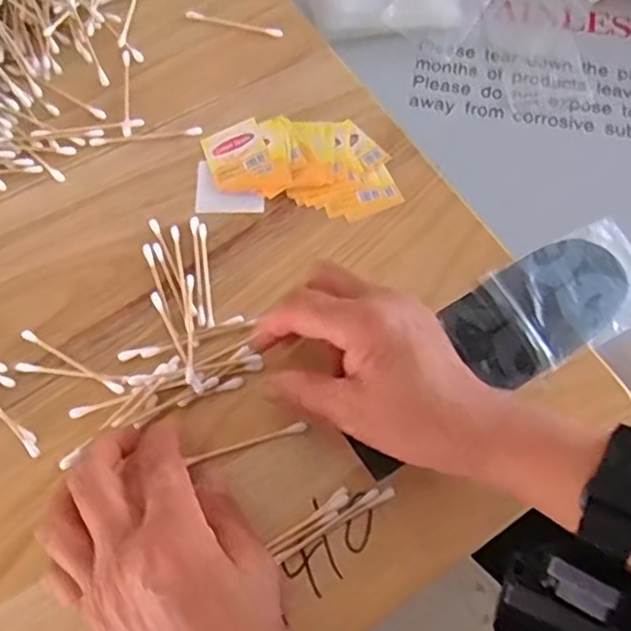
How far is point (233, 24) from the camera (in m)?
0.492
